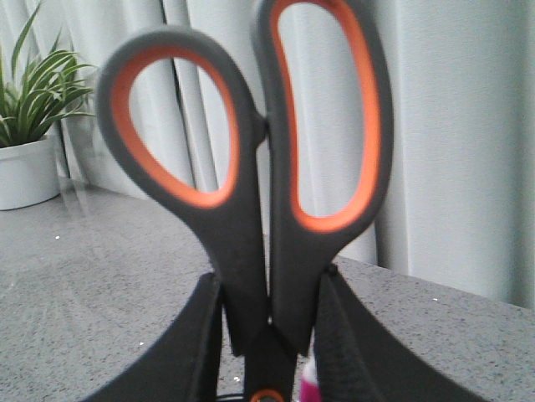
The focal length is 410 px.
Straight-line range from the fingertips to the scissors at (276,167): 4.2 cm.
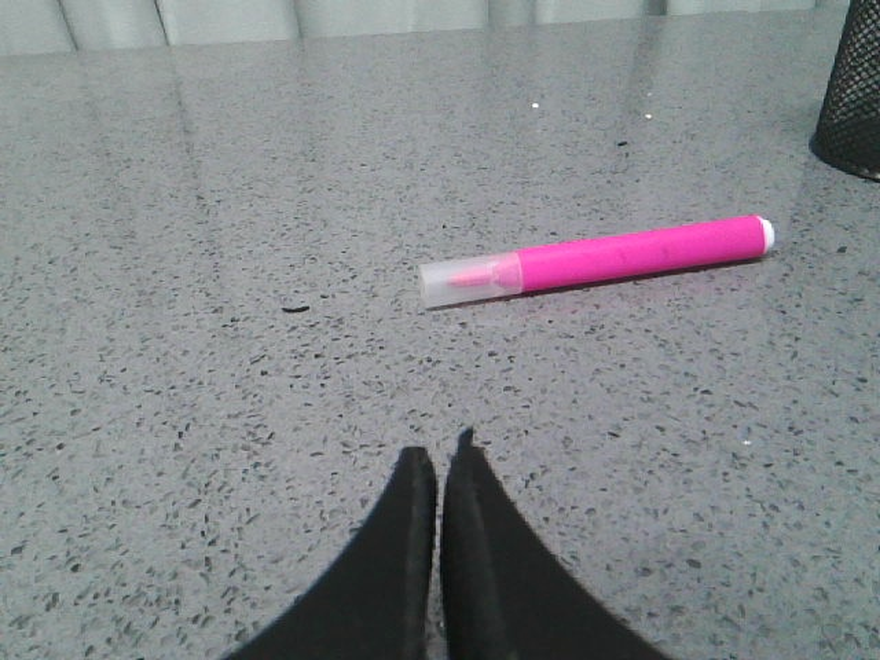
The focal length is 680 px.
Straight-line range from the fingertips to the whole pen: 14.1 cm.
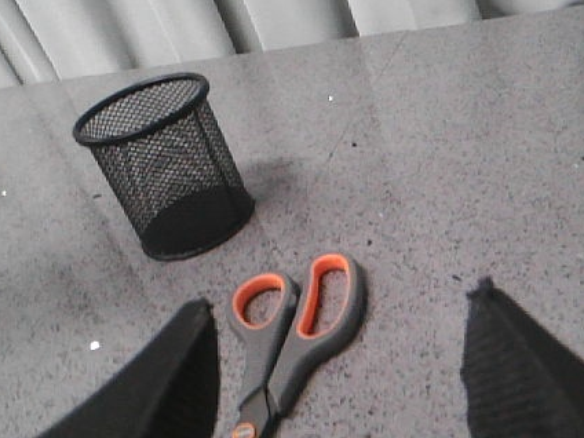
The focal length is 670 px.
Straight-line range from the fingertips to the scissors at (281,357): 22.6 cm.
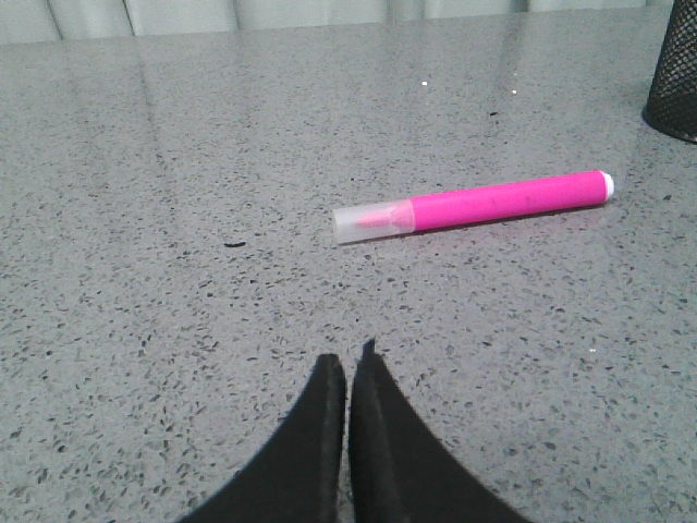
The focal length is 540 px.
Straight-line range from the fingertips to the pen: 14.1 cm.
